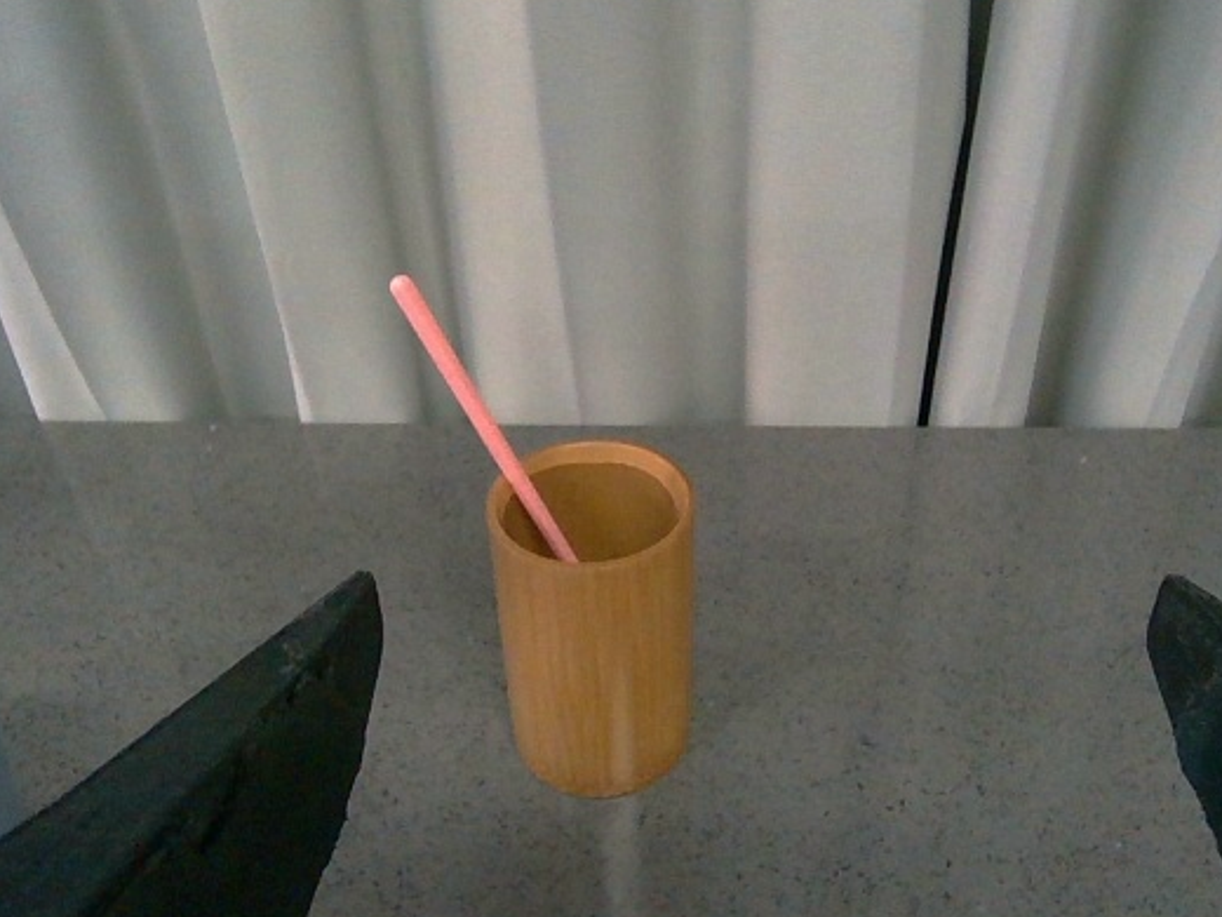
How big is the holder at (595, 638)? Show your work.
Physical size ~ 14.6 cm
Edge pixels: (591, 443), (591, 795)
Size in the image = 795 - 443 = 352 px
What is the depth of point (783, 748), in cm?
41.1
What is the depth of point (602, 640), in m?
0.341
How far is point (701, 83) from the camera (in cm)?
55.8
